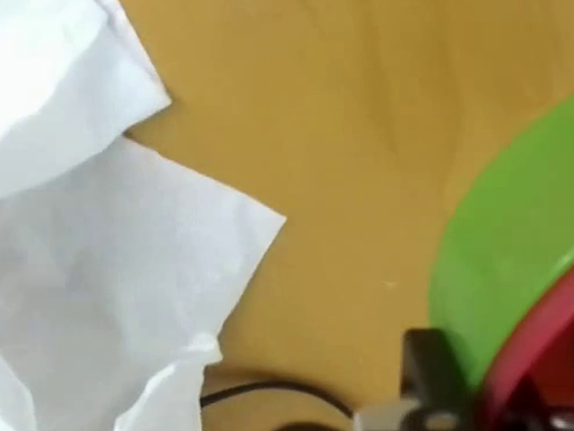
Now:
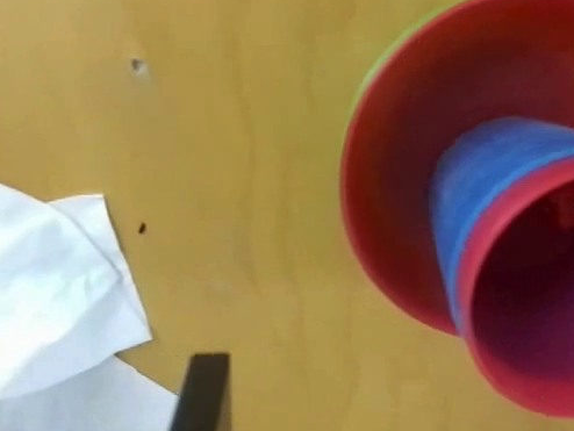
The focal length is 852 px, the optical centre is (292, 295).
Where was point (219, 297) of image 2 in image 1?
[254, 27]
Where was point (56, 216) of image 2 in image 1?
out of view
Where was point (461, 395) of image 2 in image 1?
out of view
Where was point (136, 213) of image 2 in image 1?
out of view
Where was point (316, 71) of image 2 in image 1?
out of view
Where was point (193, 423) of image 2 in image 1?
on the gripper
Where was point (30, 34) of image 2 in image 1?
out of view
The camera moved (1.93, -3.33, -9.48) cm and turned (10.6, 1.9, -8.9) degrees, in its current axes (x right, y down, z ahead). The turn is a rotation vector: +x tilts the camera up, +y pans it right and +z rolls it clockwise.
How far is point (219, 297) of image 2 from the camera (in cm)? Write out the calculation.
Same point in image 1: (254, 27)
Lens distortion: small
Corrected for the turn = (254, 27) rotated by (-10.6, -1.9, 8.9) degrees = (256, 187)
Shift in y = 187 - 297 = -110 px
Pixels from centre = 187 - 295 = -108 px
Depth = (focal length * move down - pixels from centre * move ahead) / shift = (852 * (-3.33) - (-108) * (-9.48)) / (-110) = (-2837.16 - 1023.84) / (-110) = -3861 / (-110) = 35.1 cm
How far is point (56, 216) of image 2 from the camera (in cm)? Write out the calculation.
Same point in image 1: out of view, so can't triangulate
Depth by eye ≈ 32.7 cm
